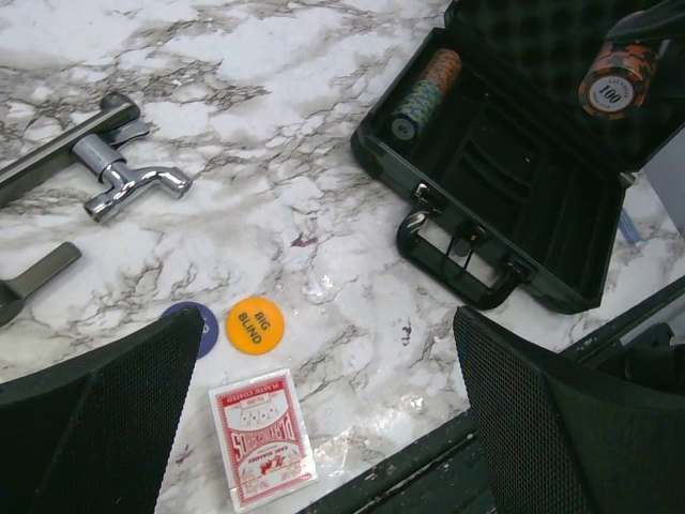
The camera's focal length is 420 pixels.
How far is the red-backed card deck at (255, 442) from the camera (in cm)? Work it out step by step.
True size ≈ 6.4 cm
Endpoints: (222, 451), (306, 429)
Size in pixels = sqrt((306 - 222)^2 + (451 - 429)^2) = 87 px
Distance = focal length * true size / size in pixels = 420 * 6.4 / 87 = 30.9 cm
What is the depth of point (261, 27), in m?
0.47
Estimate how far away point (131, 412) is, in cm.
10.1
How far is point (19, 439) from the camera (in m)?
0.07
